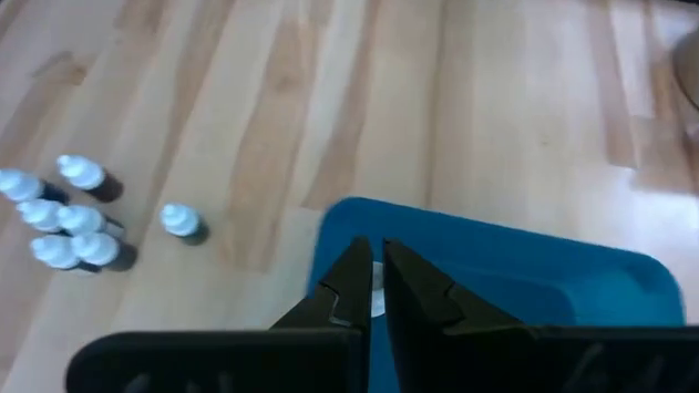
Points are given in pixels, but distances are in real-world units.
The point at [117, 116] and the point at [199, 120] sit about 6 centimetres from each other.
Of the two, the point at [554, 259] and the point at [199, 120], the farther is the point at [199, 120].
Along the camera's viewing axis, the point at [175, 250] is 24 centimetres out.
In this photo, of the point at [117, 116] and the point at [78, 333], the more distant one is the point at [117, 116].
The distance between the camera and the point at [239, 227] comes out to 24 centimetres.
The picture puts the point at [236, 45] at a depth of 30 centimetres.
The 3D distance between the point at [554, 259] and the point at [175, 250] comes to 24 centimetres.
